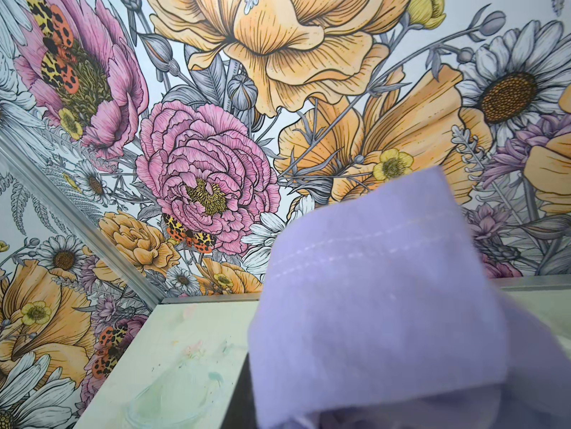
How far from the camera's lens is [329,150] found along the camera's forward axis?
0.41 m

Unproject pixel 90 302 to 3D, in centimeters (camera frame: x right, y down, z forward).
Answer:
(-60.9, 25.5, 69.2)

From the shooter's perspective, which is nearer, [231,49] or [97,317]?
[231,49]

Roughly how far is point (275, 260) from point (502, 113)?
39.6 cm

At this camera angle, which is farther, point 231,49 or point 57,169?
point 57,169

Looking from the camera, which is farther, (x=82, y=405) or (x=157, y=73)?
(x=82, y=405)

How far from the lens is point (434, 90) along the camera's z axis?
33.4cm

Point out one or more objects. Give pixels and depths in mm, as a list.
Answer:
- flowered walls (208, 178): 508 mm

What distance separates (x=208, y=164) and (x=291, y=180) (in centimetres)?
17.6

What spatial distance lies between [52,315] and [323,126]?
83.4cm

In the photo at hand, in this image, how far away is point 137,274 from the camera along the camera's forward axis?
0.81 metres

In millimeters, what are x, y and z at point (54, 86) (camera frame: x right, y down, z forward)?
(-475, -245, 473)

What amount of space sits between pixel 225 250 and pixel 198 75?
0.38m

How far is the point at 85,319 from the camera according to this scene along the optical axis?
2.210 ft

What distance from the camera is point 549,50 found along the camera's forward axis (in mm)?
293

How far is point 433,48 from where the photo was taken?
1.027 ft

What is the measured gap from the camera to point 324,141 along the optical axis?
404 mm

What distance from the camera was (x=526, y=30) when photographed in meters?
0.29
